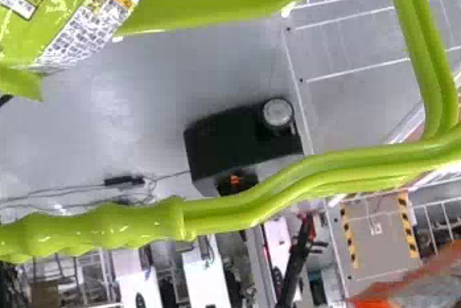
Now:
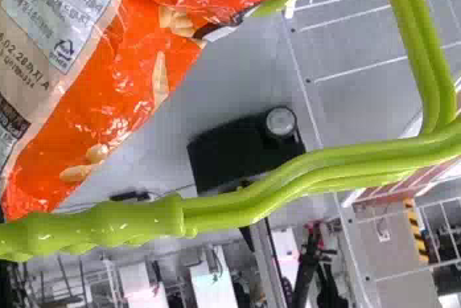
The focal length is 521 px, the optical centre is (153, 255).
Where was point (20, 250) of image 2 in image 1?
moved
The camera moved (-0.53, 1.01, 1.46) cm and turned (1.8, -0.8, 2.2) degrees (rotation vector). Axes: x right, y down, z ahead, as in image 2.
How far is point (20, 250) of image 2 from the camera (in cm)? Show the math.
Match in image 1: it moved, so can't triangulate
Depth by eye ~ 14.3 cm
